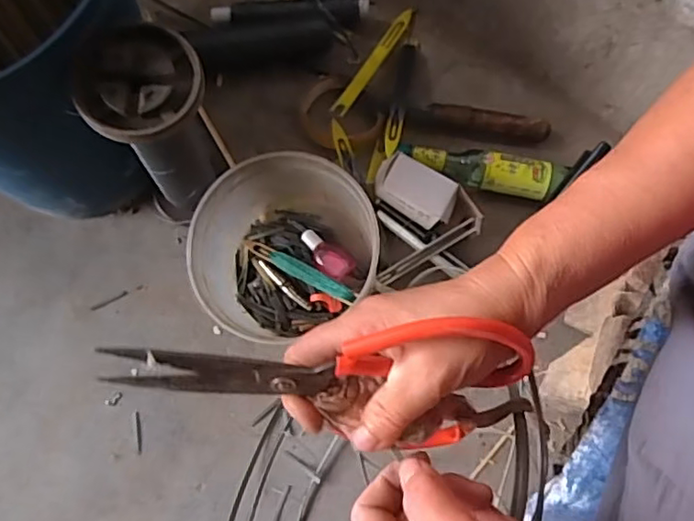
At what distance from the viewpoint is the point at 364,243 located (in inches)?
24.04

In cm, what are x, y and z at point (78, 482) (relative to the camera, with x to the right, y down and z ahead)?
(-25.2, 20.8, 56.9)

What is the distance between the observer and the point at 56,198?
0.571 metres

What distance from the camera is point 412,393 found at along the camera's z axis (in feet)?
0.922

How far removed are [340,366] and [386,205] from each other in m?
0.354

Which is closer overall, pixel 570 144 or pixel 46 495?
pixel 46 495

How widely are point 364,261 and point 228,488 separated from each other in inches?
9.98

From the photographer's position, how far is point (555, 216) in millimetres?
297

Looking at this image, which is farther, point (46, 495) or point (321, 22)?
point (321, 22)

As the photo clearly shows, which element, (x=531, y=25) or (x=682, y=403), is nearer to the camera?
(x=682, y=403)

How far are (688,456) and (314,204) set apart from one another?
409mm

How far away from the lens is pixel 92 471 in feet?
1.878

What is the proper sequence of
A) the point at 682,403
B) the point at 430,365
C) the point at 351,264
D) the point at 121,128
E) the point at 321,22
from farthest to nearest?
the point at 321,22 > the point at 351,264 > the point at 121,128 > the point at 682,403 > the point at 430,365

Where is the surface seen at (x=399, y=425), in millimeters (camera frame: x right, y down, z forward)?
(25, 78, 288)

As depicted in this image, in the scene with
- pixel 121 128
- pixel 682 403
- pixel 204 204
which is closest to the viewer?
pixel 682 403

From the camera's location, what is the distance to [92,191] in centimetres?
58.4

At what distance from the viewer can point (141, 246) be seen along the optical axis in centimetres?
62.9

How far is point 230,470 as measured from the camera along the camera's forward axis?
0.575m

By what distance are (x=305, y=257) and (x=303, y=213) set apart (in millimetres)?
51

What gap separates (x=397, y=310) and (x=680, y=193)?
145 millimetres

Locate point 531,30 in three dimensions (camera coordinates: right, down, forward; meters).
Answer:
(0.194, -0.242, 0.638)

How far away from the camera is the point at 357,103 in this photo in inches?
25.51

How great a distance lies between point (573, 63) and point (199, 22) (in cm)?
41.2
